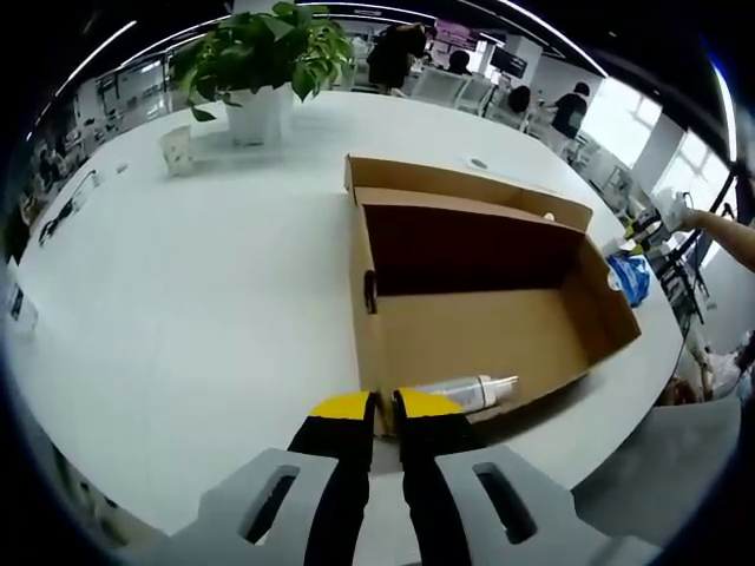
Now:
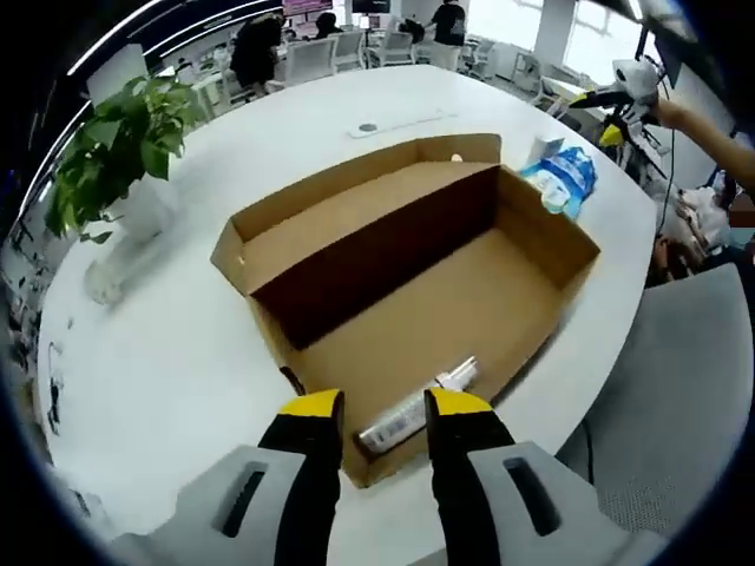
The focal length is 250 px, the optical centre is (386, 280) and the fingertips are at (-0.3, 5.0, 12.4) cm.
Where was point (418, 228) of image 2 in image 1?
[508, 246]
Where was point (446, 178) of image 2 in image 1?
[541, 220]
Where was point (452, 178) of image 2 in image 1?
[548, 222]
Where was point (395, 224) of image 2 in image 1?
[493, 231]
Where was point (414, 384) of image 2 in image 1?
[458, 373]
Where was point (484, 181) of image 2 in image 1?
[568, 241]
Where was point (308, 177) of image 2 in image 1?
[427, 166]
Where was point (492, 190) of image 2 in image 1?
[570, 252]
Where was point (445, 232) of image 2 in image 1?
[521, 266]
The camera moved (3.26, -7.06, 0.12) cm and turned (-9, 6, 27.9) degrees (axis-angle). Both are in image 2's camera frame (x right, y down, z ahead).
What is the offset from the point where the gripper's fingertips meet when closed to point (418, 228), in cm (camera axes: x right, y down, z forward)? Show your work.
In image 1: (508, 246)
Lens distortion: too large to triangulate
Estimated depth ≈ 23.3 cm
Right of the camera ≈ 3.0 cm
Down from the camera ≈ -5.0 cm
From the fingertips = (right, down, depth) - fingertips = (3.0, -5.0, 23.3) - (-0.3, 5.0, 12.4) = (3.3, -10.0, 10.9) cm
Would the fingertips close on that exact spot? no
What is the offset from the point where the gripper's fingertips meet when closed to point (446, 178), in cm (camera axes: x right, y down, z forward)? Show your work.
In image 1: (541, 220)
Lens distortion: too large to triangulate
Estimated depth ≈ 23.4 cm
Right of the camera ≈ 6.1 cm
Down from the camera ≈ -10.3 cm
From the fingertips = (right, down, depth) - fingertips = (6.1, -10.3, 23.4) - (-0.3, 5.0, 12.4) = (6.4, -15.3, 11.0) cm
Would the fingertips close on that exact spot? no
